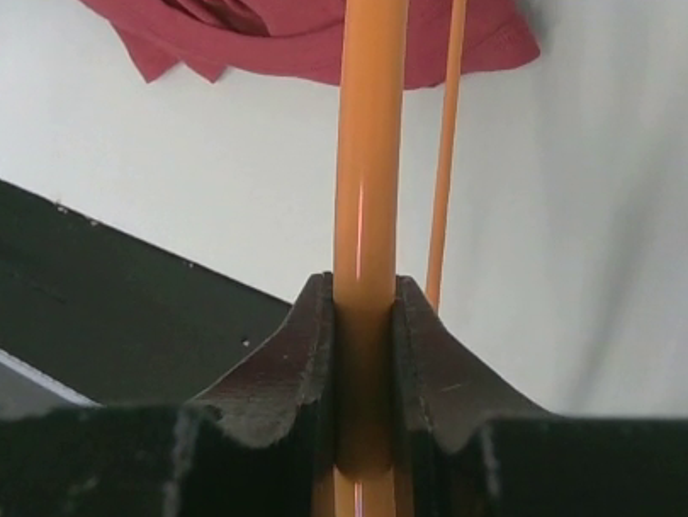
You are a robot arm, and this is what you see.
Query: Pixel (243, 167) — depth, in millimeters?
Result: 377
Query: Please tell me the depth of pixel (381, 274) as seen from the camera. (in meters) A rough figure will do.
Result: 0.12
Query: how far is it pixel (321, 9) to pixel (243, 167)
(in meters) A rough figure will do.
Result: 0.11
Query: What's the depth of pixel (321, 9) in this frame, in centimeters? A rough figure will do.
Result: 31
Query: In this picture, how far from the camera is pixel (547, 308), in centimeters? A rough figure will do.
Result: 32
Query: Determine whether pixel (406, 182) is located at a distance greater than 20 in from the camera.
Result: No
